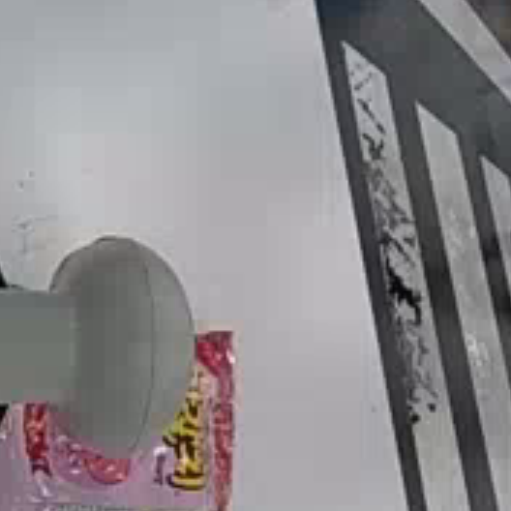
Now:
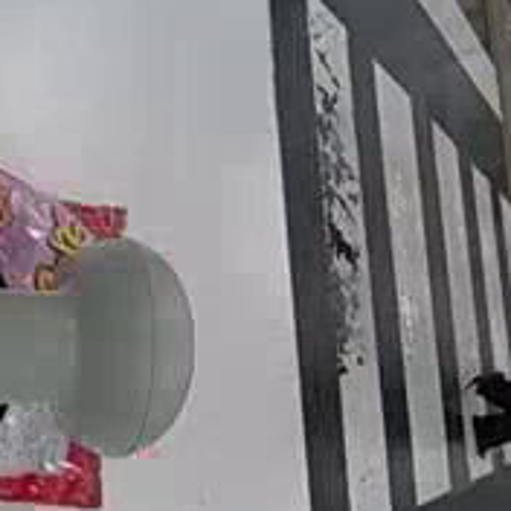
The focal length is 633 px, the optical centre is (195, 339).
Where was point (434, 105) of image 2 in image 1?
[479, 137]
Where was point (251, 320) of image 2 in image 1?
[348, 411]
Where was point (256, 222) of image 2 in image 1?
[343, 307]
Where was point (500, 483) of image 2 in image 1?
out of view
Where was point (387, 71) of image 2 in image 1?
[430, 112]
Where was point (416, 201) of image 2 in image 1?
[473, 237]
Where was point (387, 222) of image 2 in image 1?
[447, 264]
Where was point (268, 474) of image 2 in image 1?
out of view
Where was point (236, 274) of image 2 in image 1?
[330, 365]
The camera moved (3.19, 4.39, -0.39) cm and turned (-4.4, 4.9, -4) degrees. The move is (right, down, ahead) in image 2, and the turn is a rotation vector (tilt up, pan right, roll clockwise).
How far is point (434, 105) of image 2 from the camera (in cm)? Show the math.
Match in image 1: (479, 137)
Lens distortion: small
With the camera's turn undone = (479, 137) rotated by (4.4, -4.9, 4) degrees = (437, 109)
Parallax in y = 109 - 105 = 4 px, too small to triangulate
Depth ≈ 401.6 cm
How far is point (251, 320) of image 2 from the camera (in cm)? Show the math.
Match in image 1: (348, 411)
Lens distortion: small
With the camera's turn undone = (348, 411) rotated by (4.4, -4.9, 4) degrees = (287, 370)
Parallax in y = 370 - 320 = 50 px
Pixels from centre = 370 - 339 = 31 px
Depth = (focal length · move down - pixels from centre · move ahead) / parallax = (633 · 4.39 - 31 · (-0.39)) / 50 = (2778.87 - (-12.09)) / 50 = 2790.96 / 50 = 55.8 cm
